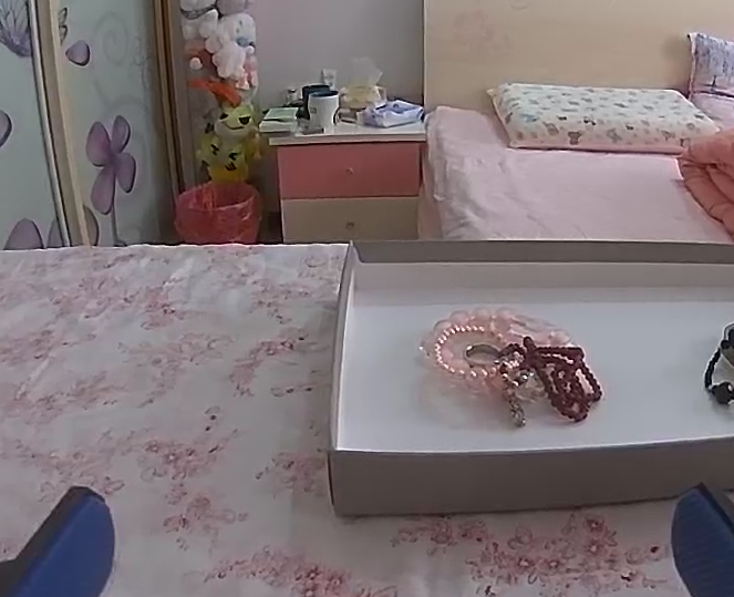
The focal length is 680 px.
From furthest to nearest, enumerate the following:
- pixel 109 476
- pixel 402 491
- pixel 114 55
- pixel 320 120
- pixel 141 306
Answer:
pixel 320 120, pixel 114 55, pixel 141 306, pixel 109 476, pixel 402 491

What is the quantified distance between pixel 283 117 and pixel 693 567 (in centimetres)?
206.2

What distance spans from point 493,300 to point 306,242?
175.2 centimetres

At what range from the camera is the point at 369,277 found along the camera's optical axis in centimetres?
43.6

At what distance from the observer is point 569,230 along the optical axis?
130.5cm

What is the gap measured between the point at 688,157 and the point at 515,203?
52.4 cm

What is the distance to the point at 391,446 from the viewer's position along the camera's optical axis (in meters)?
0.305

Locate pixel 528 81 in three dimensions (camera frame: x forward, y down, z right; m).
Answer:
(2.161, -0.730, 0.538)

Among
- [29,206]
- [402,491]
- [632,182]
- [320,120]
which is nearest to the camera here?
[402,491]

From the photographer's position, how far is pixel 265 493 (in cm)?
28.0

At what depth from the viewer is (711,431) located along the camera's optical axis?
301mm

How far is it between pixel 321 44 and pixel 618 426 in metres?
2.122

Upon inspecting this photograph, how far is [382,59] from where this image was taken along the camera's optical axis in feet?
7.293

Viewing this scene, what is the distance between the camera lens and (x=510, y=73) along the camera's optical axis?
2.153 meters

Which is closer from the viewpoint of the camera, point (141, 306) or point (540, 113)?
point (141, 306)

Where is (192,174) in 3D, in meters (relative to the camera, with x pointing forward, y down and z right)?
(2.360, -0.444, -0.628)

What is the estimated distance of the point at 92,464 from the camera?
0.295 m

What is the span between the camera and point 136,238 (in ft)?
6.579

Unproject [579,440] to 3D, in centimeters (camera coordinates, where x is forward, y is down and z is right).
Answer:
(30.3, 6.6, 9.9)

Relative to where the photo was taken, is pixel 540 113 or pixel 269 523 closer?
pixel 269 523

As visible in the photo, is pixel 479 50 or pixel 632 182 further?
pixel 479 50

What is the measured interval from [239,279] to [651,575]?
0.336m

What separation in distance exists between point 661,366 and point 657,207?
1.211 metres
